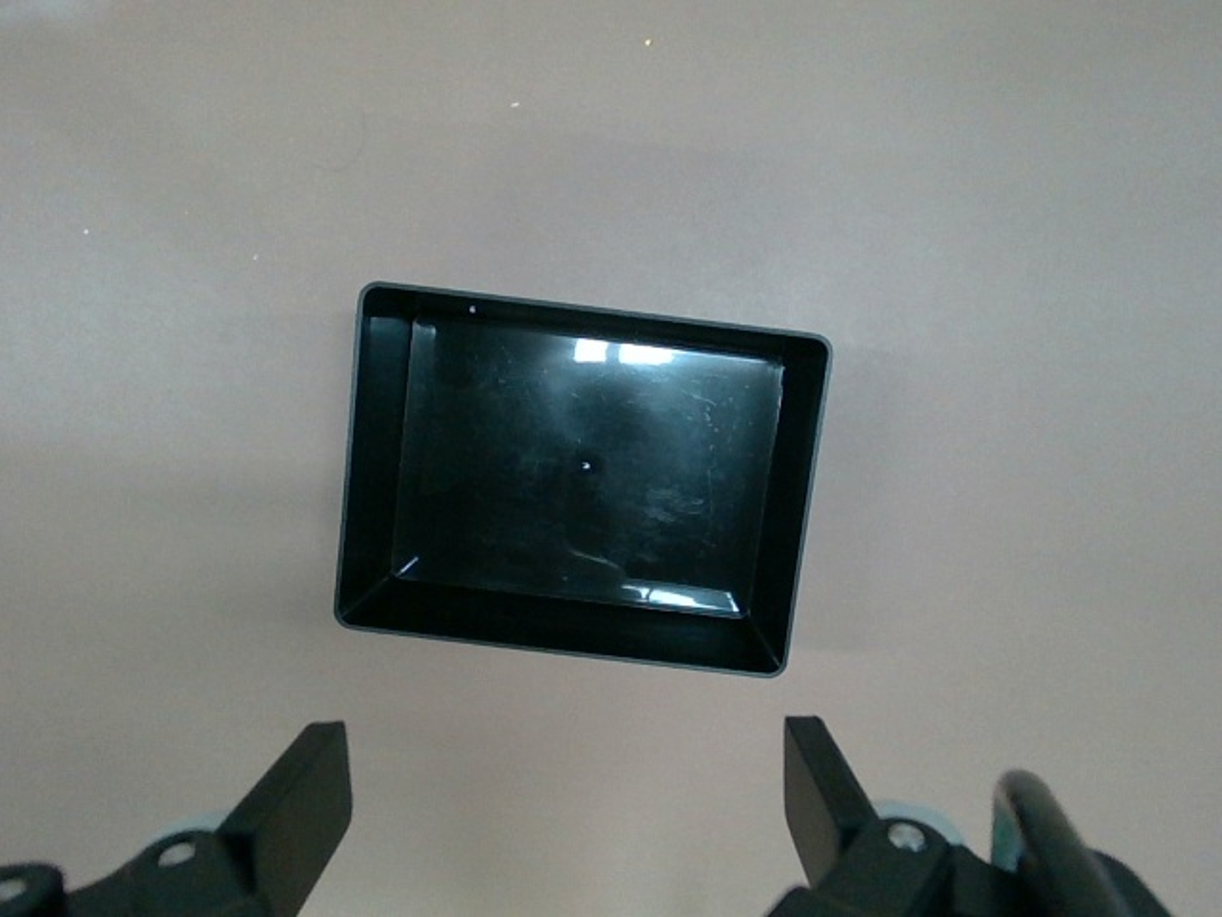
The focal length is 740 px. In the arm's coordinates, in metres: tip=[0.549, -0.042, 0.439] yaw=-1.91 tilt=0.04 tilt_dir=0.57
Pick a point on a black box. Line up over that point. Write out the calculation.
Black box: at (373, 459)
Where the gripper would land: (615, 487)
Offset right in the image: about -0.175 m
Offset up in the image: about 0.030 m
Image right, in the arm's axes = (cos(yaw), sin(yaw)) = (cos(-1.91), sin(-1.91)) = (-0.333, -0.943)
Image up, in the arm's axes = (-sin(yaw), cos(yaw)) = (0.943, -0.333)
Move = offset right * image right + offset up * image up = -0.175 * (-0.333, -0.943) + 0.030 * (0.943, -0.333) = (0.087, 0.155) m
Target = tip + move = (0.549, -0.042) + (0.087, 0.155) = (0.636, 0.113) m
Distance to move = sqrt(0.087^2 + 0.155^2) = 0.178 m
Lined up before moving (within 0.02 m)? 0.178 >= 0.02, so no
